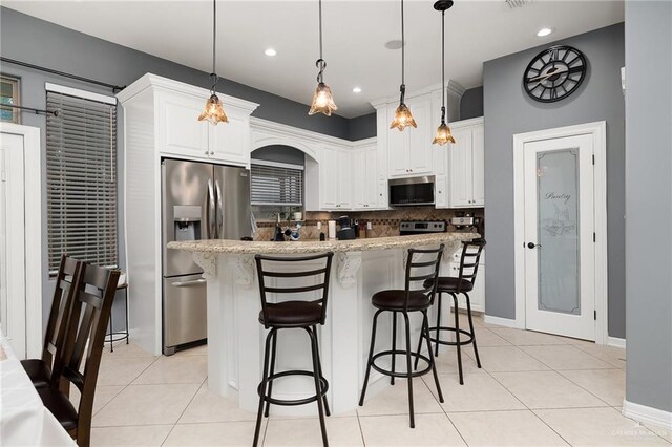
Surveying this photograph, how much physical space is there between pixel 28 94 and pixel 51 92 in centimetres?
18

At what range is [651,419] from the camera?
2.17 m

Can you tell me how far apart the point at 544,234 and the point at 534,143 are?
3.29 ft

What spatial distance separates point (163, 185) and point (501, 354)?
3.52 metres

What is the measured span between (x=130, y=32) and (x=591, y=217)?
489cm

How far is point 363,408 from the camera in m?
2.35

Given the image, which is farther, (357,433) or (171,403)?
(171,403)

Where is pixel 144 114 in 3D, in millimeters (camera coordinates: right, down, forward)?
(-1833, -1040, 3383)

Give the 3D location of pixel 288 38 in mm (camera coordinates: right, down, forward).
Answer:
(-486, -1885, 3598)

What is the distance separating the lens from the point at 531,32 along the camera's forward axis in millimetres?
3539

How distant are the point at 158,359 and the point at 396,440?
91.8 inches

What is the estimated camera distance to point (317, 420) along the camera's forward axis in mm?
2242

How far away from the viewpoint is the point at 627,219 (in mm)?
2244

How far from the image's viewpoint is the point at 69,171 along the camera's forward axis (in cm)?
333

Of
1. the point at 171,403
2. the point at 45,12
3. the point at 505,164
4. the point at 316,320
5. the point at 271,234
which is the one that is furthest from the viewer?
the point at 271,234

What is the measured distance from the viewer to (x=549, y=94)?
376 cm

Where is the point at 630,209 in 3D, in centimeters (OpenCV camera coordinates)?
(186, -9, 223)

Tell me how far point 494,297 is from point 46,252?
462cm

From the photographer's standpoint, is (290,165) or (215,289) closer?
(215,289)

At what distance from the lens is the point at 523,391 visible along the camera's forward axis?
257 cm

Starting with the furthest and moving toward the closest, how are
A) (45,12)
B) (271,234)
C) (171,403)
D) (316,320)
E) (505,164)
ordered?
(271,234) → (505,164) → (45,12) → (171,403) → (316,320)

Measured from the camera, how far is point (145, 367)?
3061 millimetres
